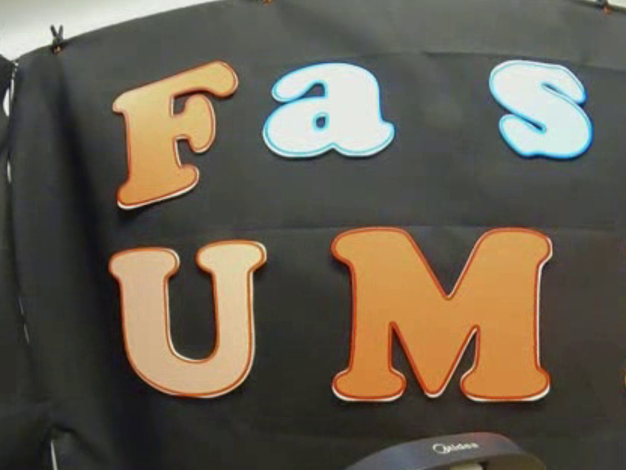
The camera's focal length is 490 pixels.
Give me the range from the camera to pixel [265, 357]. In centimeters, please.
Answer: Close to 80.0 cm.
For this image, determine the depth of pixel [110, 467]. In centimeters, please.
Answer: I'd say 87.1 cm.
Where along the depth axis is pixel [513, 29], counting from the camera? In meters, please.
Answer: The camera is 0.877 m from pixel [513, 29].
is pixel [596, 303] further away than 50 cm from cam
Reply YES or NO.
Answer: YES.
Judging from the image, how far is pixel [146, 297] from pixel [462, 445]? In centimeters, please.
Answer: Around 71.2 cm.
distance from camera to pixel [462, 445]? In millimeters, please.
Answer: 311 mm.
